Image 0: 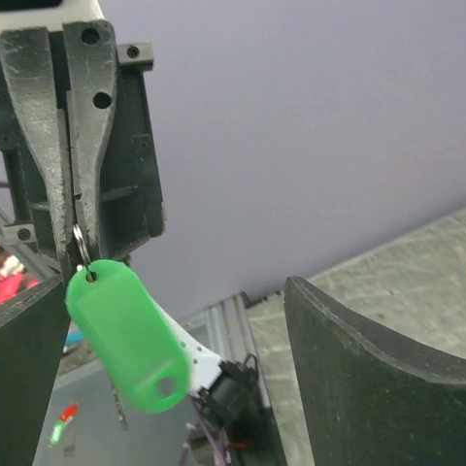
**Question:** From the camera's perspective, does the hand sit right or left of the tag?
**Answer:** right

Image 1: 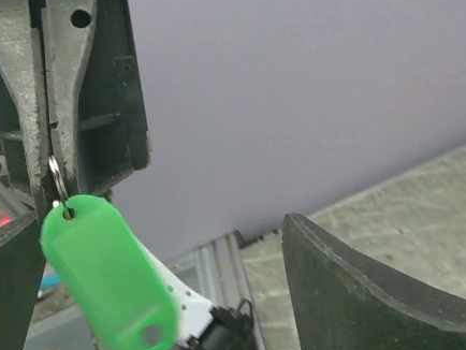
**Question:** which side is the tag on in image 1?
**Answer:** left

